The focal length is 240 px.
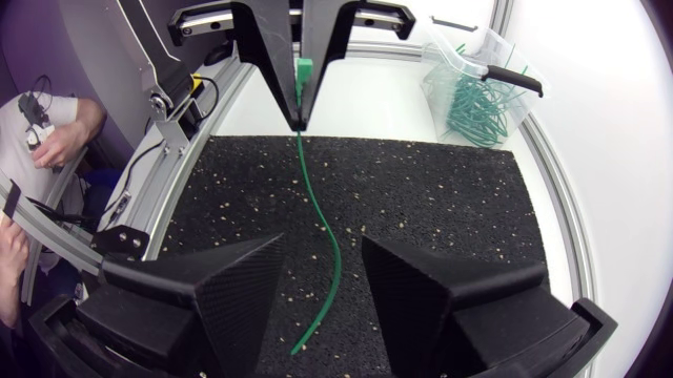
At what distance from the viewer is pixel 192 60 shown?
1320 millimetres

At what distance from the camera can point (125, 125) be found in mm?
1014

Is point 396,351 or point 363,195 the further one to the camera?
point 363,195

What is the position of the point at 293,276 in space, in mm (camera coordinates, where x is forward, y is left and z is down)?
(263, 38, 118)

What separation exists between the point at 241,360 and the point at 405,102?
20.03 inches

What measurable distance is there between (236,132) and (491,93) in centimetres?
45.9

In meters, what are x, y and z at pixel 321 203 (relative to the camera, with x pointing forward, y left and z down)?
(0.322, 0.007, 0.035)

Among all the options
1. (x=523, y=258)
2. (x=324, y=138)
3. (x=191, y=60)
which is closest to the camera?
(x=523, y=258)

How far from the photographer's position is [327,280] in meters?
0.258

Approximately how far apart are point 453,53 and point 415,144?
167 mm

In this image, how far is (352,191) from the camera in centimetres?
33.0

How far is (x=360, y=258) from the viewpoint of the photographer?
272mm

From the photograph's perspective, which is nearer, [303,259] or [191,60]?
[303,259]

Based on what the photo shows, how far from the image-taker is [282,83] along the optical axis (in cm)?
9.1

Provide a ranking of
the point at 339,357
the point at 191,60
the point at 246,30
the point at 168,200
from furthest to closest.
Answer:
the point at 191,60 > the point at 168,200 > the point at 339,357 > the point at 246,30

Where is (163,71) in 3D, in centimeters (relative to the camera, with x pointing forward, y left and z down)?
(27.3, 24.6, -15.9)

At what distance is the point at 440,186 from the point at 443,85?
6.76 inches

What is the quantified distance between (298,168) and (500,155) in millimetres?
363

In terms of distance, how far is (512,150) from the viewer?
14.86 inches

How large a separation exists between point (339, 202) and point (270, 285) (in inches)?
8.72

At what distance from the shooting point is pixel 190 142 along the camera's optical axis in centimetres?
38.1

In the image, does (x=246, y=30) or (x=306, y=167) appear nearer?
(x=246, y=30)

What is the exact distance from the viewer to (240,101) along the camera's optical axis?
1.664ft
